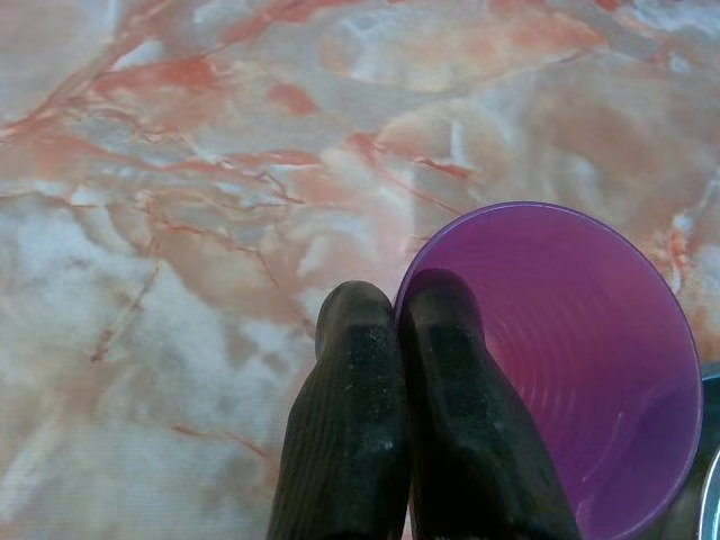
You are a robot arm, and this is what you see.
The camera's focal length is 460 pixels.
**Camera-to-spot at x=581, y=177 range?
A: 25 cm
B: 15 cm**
A

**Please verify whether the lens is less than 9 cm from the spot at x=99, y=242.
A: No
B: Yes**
A

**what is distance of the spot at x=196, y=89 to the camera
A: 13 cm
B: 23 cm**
B

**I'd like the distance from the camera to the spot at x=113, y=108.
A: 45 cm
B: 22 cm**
B

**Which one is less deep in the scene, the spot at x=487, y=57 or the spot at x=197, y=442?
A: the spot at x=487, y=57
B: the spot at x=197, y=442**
B

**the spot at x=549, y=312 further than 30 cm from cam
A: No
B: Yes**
A

